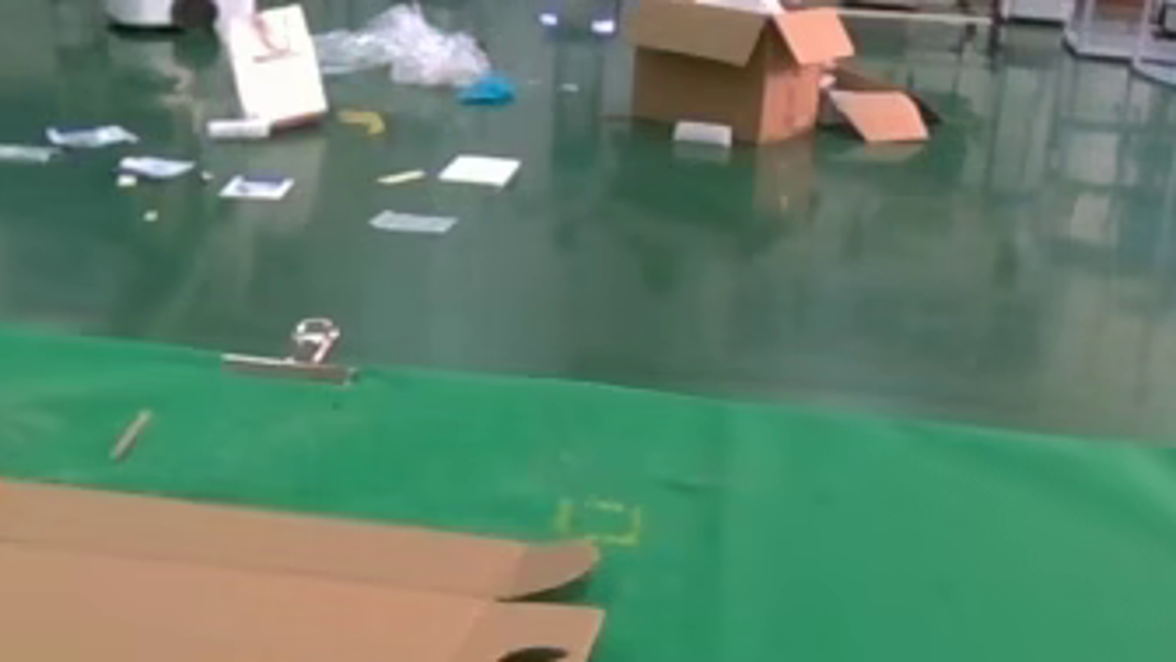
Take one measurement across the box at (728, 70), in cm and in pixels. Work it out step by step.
Physical size ≈ 56.8 cm
Opposite edges: (634, 60), (822, 81)
Size in the image = √((822 - 634)² + (81 - 60)²) = 189 px
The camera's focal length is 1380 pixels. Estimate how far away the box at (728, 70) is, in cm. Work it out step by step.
Depth = focal length × physical size / size in the image = 1380 × 56.8 / 189 = 414.7 cm
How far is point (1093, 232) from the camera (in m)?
3.541
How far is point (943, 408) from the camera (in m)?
2.583
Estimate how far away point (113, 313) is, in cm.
271.9
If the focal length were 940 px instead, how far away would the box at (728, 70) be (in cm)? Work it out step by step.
Depth = focal length × physical size / size in the image = 940 × 56.8 / 189 = 282.5 cm
